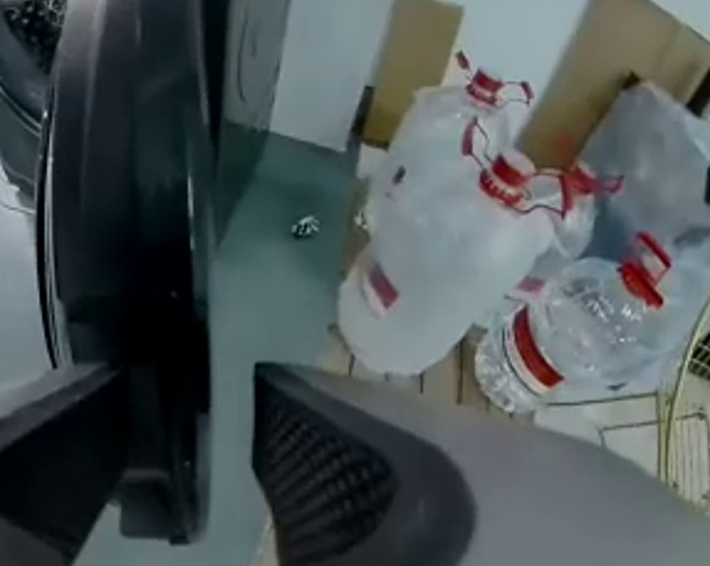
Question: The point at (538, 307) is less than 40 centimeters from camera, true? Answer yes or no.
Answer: no

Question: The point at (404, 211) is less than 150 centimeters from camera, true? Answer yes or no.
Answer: yes

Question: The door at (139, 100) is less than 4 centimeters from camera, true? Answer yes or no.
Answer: no

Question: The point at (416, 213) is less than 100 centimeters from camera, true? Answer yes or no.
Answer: yes

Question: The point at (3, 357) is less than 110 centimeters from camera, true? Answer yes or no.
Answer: yes

